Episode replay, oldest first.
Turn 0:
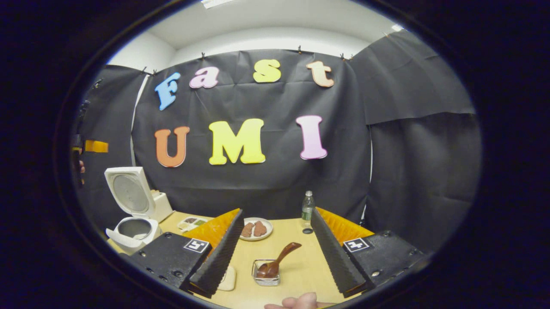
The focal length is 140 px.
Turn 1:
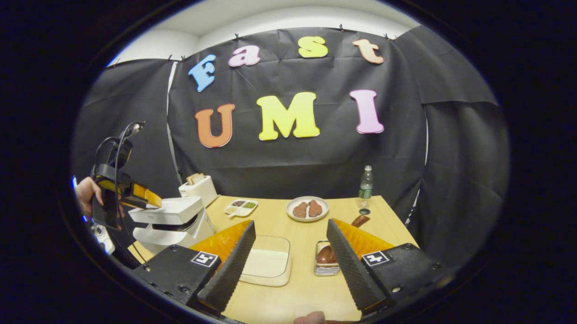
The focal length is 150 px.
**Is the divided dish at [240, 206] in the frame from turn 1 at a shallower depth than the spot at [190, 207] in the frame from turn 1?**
No

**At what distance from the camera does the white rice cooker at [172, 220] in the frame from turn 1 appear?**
274 millimetres

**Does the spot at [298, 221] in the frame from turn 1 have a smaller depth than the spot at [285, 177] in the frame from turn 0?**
Yes

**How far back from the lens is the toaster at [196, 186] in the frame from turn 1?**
673 millimetres

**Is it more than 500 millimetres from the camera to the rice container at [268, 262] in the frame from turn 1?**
No

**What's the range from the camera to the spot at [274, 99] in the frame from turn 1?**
838 millimetres

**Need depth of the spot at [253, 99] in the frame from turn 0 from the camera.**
863 millimetres

